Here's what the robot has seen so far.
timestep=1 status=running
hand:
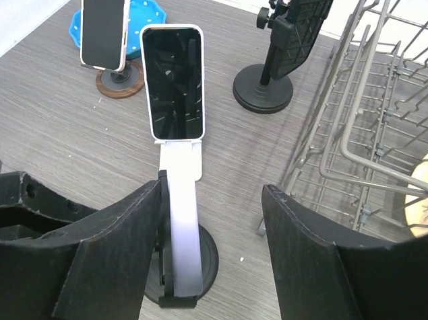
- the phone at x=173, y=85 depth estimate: 339 millimeters
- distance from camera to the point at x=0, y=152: 427 millimeters
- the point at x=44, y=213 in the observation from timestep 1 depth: 143 millimeters
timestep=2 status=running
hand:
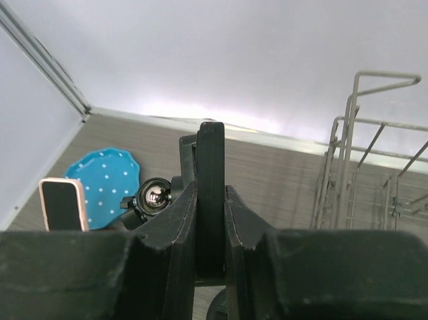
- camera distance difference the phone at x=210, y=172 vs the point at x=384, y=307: 88 millimeters
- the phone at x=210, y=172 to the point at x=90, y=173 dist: 550 millimeters
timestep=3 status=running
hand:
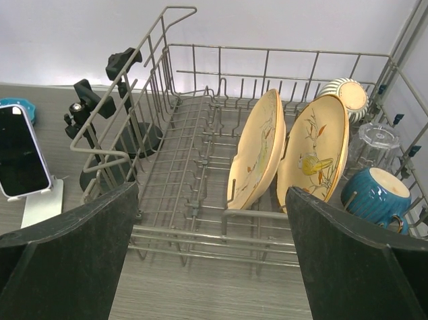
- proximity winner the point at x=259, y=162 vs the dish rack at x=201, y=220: the point at x=259, y=162
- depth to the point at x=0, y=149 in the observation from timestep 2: 590 millimeters
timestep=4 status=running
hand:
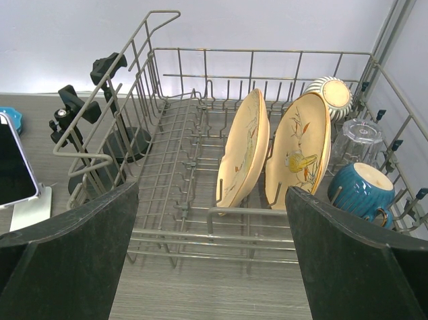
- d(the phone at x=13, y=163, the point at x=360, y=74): 795 millimeters
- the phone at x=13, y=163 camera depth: 429 millimeters
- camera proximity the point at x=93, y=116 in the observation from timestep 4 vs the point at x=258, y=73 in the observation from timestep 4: the point at x=93, y=116 in the observation from timestep 4
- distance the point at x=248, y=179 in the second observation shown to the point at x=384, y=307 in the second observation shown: 497 millimeters
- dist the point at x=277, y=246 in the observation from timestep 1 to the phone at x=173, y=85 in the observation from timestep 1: 274 millimeters
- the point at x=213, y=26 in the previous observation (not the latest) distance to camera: 640 millimeters
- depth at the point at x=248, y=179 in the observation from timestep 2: 522 millimeters
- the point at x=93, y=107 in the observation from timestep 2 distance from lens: 762 millimeters
